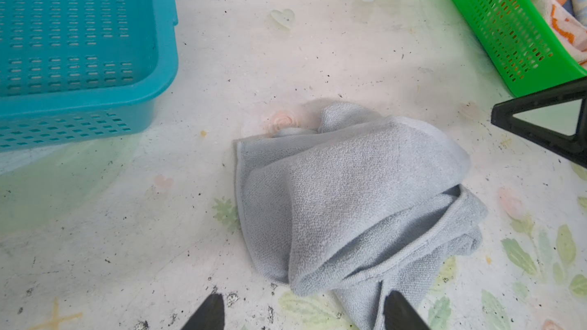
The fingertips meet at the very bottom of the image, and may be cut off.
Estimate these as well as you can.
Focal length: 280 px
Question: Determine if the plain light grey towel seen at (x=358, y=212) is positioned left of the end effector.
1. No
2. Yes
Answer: 1.

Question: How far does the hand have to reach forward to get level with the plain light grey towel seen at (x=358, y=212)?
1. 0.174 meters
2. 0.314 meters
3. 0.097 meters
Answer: 3.

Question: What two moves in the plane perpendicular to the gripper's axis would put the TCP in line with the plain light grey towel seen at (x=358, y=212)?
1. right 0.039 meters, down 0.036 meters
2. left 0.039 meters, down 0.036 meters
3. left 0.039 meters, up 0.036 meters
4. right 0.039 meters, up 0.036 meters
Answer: 1.

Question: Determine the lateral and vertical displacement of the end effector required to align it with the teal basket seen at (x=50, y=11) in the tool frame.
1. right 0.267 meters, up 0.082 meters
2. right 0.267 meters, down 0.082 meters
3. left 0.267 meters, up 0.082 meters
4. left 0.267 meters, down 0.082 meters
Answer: 3.

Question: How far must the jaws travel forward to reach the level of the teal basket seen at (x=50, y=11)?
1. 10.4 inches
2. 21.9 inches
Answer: 1.

